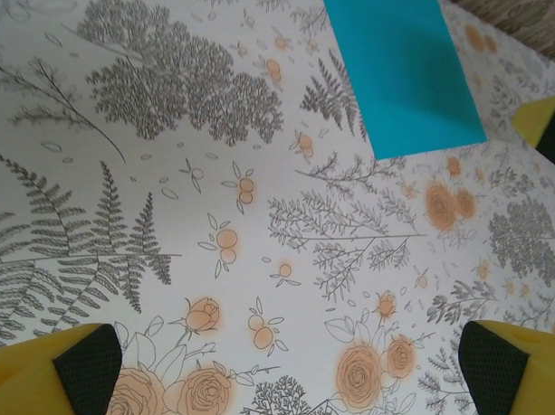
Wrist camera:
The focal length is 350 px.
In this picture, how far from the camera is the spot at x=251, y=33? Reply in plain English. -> Maybe 25.5 cm.
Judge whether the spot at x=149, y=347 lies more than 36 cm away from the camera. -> no
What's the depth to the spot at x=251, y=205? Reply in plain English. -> Roughly 22.2 cm from the viewpoint.
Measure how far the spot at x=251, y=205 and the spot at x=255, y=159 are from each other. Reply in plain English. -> About 3.2 cm apart.
